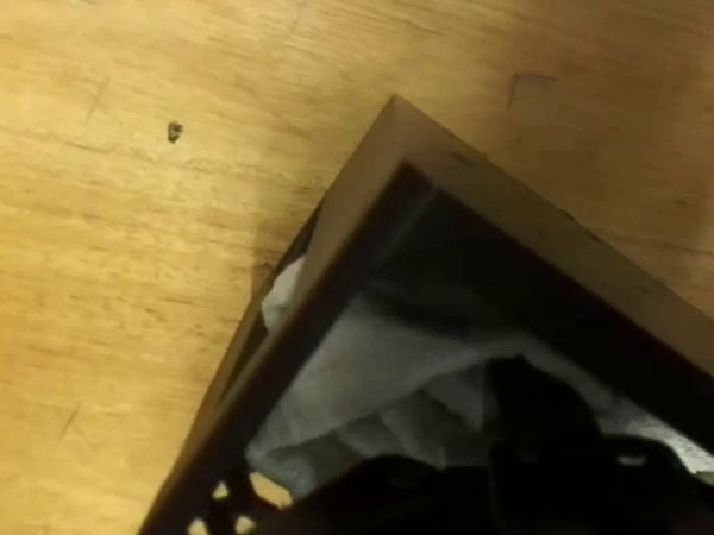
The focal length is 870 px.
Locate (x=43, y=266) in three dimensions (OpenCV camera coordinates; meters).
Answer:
(-0.096, 0.000, 0.269)

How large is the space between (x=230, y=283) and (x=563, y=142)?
0.108 m

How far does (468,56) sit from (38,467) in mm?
189

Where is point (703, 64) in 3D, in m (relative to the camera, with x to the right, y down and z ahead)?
(0.097, -0.057, 0.246)

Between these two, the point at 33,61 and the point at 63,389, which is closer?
the point at 33,61

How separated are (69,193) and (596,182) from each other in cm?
15.6

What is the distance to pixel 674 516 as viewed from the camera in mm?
105

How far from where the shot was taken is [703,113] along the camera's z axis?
0.249 metres

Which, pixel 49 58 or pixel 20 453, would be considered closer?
pixel 49 58

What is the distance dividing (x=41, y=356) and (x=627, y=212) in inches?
7.32

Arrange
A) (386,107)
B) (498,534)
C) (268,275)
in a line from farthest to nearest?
(268,275)
(386,107)
(498,534)

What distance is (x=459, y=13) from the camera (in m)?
0.245

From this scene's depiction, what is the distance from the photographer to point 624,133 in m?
0.252

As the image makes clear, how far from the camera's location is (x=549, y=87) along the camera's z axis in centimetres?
24.9

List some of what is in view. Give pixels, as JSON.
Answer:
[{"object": "black basket", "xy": [594, 264]}, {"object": "white towel", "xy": [374, 371]}]

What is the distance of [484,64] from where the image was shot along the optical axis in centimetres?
24.8

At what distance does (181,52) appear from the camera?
0.251 metres

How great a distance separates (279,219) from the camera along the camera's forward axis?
26.2 centimetres
